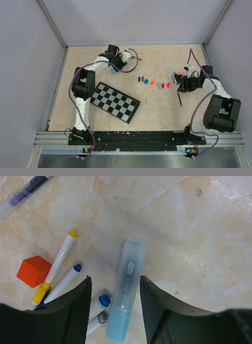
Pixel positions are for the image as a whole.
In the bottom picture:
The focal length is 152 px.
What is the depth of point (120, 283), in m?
0.161
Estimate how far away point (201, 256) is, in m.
0.149
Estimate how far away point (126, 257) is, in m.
0.154
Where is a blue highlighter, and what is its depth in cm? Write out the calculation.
Position in the image: (127, 288)
Edge pixels: (115, 289), (135, 293)
Size in pixels = sqrt((135 - 115)**2 + (293 - 289)**2) = 20 px
Real size ~ 2.1 cm
Distance from the camera = focal length * real size / size in pixels = 152 * 2.1 / 20 = 16.0 cm
